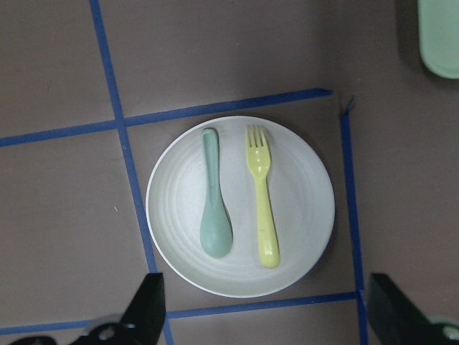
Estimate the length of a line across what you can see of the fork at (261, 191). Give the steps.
Physical size ≈ 16.2 cm
Endpoints: (255, 126), (268, 267)
Apparent size = √((268 − 255)² + (267 − 126)²) = 142 px
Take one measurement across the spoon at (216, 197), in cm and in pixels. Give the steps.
Physical size ≈ 15.3 cm
Endpoints: (216, 131), (216, 258)
Apparent size = 258 − 131 = 127 px
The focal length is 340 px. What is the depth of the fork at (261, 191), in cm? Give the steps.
Depth = focal length × physical size / apparent size = 340 × 16.2 / 142 = 38.8 cm
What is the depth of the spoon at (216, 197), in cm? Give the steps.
Depth = focal length × physical size / apparent size = 340 × 15.3 / 127 = 41.0 cm
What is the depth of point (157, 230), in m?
0.383
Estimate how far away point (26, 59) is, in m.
0.363
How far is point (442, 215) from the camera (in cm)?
37.8
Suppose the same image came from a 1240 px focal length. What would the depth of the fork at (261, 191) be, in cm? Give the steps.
Depth = focal length × physical size / apparent size = 1240 × 16.2 / 142 = 141.5 cm
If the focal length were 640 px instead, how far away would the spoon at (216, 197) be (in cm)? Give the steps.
Depth = focal length × physical size / apparent size = 640 × 15.3 / 127 = 77.1 cm
